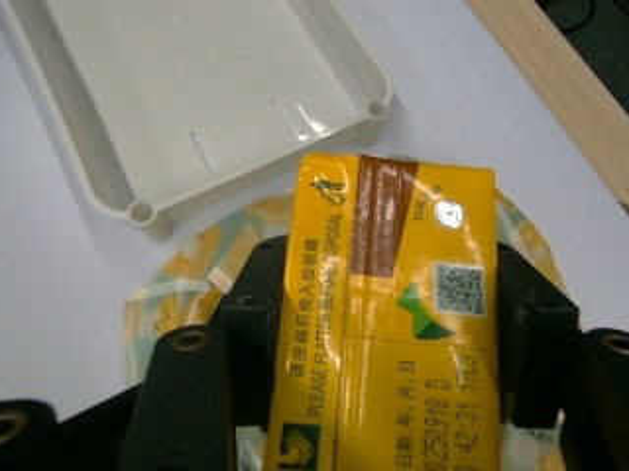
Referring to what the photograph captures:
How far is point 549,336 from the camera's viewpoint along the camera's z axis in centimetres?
7.0

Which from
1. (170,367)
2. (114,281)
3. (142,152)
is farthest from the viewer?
(142,152)

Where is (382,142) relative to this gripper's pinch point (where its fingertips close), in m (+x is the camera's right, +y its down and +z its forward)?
(0.037, -0.078, 0.212)

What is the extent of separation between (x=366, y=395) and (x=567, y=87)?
15.82 inches

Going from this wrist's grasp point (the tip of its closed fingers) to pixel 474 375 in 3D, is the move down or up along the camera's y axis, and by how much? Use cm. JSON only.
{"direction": "down", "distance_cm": 1.9}

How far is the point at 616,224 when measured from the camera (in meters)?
0.318

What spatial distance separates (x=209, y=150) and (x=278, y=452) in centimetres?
26.0

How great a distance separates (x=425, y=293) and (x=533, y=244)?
0.704 feet

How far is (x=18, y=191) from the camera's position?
290 mm

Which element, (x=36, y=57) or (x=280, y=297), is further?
(x=36, y=57)

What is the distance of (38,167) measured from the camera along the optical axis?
0.296 meters

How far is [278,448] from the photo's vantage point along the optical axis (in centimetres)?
7.5

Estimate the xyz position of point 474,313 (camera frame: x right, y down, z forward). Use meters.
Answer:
(0.031, 0.015, 0.081)

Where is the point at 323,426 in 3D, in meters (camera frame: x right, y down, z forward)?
(0.002, 0.034, 0.076)

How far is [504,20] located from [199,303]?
1.216 ft

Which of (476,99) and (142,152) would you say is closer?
(142,152)

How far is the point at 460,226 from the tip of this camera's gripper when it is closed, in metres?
0.030

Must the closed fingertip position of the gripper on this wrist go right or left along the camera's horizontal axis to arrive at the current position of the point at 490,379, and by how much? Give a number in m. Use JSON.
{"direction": "right", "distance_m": 0.018}

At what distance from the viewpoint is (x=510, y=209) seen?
261 millimetres

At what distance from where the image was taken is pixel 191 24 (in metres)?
0.342

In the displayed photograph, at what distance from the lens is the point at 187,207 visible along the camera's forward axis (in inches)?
10.49

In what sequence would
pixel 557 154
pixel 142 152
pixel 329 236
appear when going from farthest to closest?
pixel 557 154, pixel 142 152, pixel 329 236

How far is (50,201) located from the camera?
28.9cm

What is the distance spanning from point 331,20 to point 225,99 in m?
0.101

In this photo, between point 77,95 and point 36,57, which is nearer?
point 36,57

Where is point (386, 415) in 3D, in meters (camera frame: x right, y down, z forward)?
(0.013, 0.032, 0.076)

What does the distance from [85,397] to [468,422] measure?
246mm
